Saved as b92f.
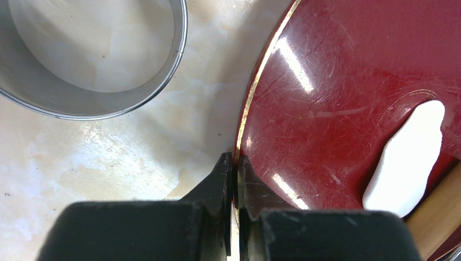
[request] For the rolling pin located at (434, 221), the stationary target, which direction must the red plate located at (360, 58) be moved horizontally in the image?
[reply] right
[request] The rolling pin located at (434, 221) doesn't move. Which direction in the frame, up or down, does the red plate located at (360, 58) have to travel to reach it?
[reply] down
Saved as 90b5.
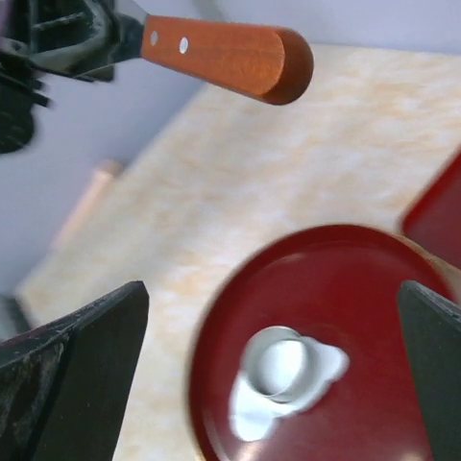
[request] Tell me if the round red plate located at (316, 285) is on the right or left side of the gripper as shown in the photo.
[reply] right
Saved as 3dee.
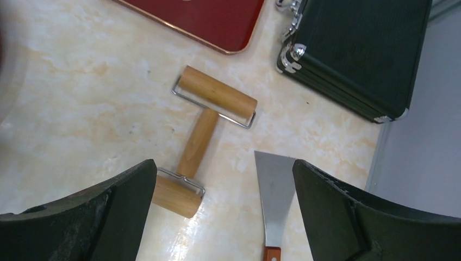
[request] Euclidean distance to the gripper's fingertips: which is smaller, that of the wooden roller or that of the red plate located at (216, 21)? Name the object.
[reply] wooden roller
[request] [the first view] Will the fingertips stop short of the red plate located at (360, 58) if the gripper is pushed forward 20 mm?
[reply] yes
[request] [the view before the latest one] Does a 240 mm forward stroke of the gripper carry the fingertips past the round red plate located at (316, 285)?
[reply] yes
